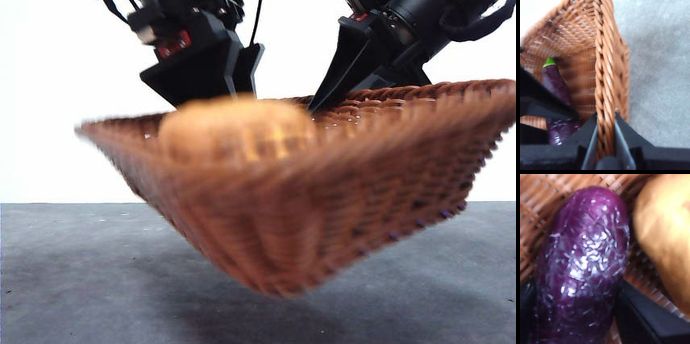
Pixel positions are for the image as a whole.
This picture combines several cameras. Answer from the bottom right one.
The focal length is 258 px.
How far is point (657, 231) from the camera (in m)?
0.104
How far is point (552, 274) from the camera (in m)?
0.098
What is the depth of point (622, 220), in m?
0.104
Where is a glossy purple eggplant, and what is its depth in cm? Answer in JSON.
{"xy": [581, 272], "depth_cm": 9.7}
